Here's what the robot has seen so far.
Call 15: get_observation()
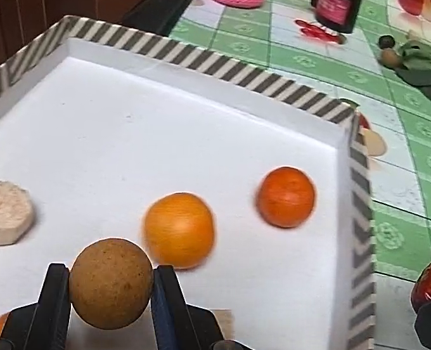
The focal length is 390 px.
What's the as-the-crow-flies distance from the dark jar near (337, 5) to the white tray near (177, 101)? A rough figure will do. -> 309 mm.
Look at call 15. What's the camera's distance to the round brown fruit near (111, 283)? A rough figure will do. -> 103 mm.
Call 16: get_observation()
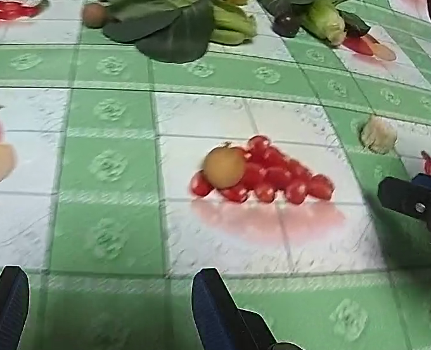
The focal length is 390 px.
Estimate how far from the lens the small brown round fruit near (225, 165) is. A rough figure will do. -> 215 mm.
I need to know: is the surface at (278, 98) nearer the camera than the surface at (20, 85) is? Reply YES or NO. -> NO.
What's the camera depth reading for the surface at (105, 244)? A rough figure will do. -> 187 mm.
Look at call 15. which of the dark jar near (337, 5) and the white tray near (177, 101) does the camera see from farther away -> The dark jar.
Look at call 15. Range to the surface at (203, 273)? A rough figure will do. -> 184 mm.
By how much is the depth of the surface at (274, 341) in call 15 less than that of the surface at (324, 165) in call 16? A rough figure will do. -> 94 mm.
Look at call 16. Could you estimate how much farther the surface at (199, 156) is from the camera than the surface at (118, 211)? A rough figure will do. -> 39 mm.
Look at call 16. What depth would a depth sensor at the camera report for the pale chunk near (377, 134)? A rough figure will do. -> 278 mm.
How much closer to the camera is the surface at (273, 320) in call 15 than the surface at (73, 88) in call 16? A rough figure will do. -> 83 mm.
